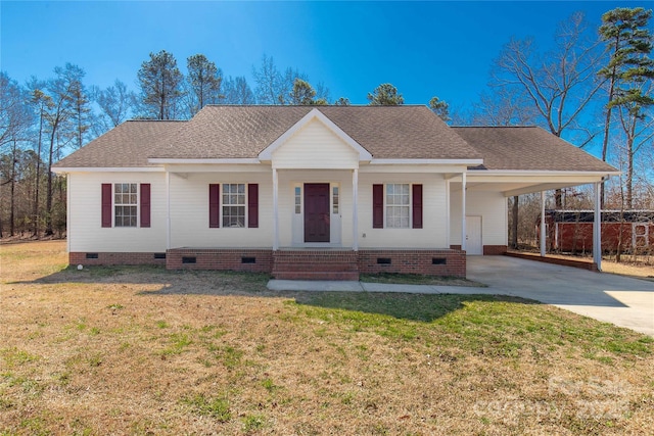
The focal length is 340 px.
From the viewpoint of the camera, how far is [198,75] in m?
27.7

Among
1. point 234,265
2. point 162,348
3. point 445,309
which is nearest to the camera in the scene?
point 162,348

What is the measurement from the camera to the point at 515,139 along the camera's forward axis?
14578 mm

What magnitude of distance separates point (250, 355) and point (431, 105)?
26728mm

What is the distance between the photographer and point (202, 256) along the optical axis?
35.2 ft

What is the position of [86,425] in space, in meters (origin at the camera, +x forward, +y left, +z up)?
(2.81, 1.98, -1.71)

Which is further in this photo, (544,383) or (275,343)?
(275,343)

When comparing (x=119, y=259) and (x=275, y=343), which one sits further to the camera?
(x=119, y=259)

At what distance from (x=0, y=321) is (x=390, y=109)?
1415cm

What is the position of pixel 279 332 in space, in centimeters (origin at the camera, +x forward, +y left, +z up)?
(509, 71, -170)

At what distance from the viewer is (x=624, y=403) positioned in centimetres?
330

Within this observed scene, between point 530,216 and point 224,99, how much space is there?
2483 centimetres

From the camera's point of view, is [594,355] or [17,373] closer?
[17,373]

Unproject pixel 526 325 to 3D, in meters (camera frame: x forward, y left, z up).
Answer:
(5.63, -3.29, -1.77)

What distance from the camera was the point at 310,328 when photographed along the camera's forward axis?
17.4 feet

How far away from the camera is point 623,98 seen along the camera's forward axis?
19.8 meters

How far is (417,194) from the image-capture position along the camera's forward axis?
12.3m

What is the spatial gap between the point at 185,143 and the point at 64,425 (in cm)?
996

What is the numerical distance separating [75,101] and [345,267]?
29341 mm

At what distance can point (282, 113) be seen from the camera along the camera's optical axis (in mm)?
14500

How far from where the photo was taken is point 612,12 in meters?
20.9

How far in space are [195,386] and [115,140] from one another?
13.2m

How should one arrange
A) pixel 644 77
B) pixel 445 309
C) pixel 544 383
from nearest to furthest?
pixel 544 383 < pixel 445 309 < pixel 644 77
